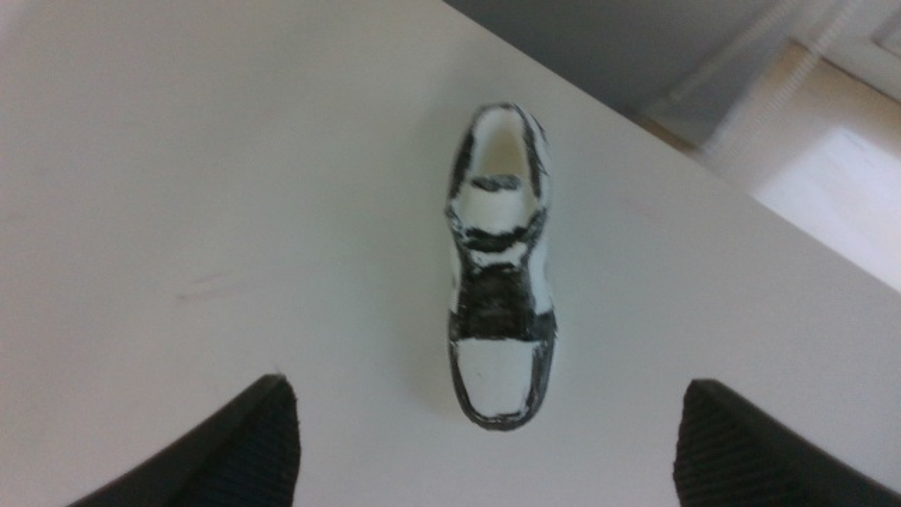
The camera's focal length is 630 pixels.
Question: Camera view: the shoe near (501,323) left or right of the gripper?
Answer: right

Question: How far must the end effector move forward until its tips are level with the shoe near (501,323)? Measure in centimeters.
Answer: 17.5 centimetres

